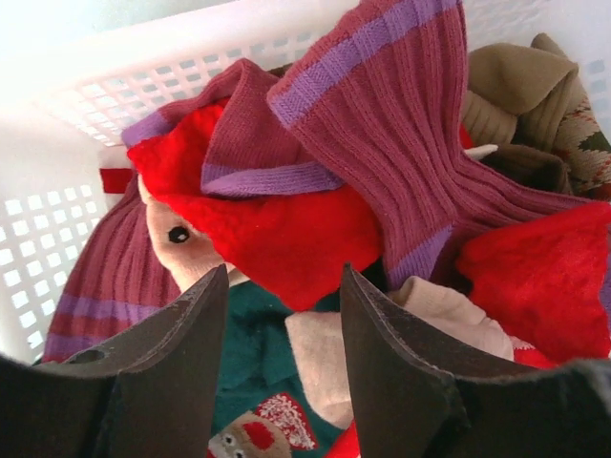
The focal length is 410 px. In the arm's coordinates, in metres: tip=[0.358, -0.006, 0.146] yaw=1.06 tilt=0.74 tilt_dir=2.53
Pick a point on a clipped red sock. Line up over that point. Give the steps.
Clipped red sock: pixel (532, 264)
Where the gripper would land: (280, 268)
Gap right in the image ≈ 0.122 m
Gap up in the image ≈ -0.006 m
Image right, in the arm's axes = (cos(yaw), sin(yaw)) = (cos(1.06), sin(1.06)) = (0.489, 0.872)
Image up, in the arm's axes = (-sin(yaw), cos(yaw)) = (-0.872, 0.489)
Move = gap right * image right + gap up * image up = 0.122 * (0.489, 0.872) + (-0.006) * (-0.872, 0.489) = (0.065, 0.103) m
Target = tip + move = (0.358, -0.006) + (0.065, 0.103) = (0.423, 0.097) m
Length of the move = sqrt(0.065^2 + 0.103^2) = 0.122 m
Already lined up (within 0.02 m)? 0.122 >= 0.02, so no
